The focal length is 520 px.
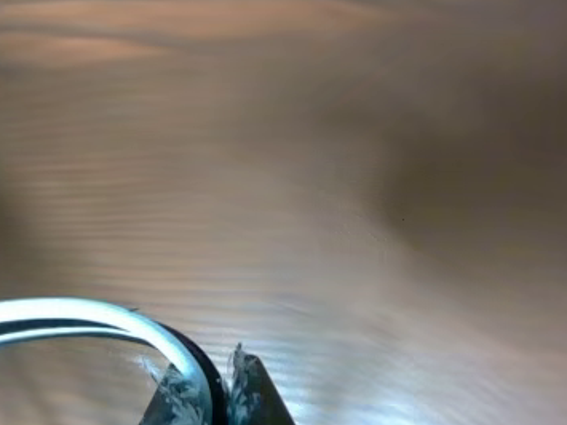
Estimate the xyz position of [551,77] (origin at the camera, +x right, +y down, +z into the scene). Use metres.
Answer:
(0.084, -0.043, 0.179)

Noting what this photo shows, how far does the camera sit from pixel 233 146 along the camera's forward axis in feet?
0.667

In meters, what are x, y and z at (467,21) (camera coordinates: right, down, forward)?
(0.061, -0.064, 0.188)

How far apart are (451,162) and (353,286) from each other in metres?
0.053

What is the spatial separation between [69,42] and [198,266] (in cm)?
12.2

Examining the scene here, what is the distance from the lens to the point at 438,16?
190mm

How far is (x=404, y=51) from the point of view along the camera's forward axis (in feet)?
0.628

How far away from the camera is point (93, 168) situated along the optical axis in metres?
0.218

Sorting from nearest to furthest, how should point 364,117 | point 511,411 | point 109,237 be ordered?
point 511,411 → point 364,117 → point 109,237

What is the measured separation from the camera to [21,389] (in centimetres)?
21.6

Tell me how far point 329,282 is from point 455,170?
0.056 m

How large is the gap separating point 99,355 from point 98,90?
11.6cm

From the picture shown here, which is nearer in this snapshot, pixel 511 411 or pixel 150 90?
pixel 511 411

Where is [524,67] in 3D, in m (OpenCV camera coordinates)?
(0.077, -0.046, 0.181)

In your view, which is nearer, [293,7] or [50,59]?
[293,7]

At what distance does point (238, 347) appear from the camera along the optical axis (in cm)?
19.4

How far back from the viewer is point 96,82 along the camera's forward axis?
0.730 ft

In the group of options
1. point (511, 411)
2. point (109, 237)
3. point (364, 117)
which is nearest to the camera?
point (511, 411)

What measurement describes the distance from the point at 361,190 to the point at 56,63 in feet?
0.494

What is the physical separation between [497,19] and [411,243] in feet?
0.259

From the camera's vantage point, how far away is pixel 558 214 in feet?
0.572

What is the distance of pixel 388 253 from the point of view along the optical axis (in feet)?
0.607
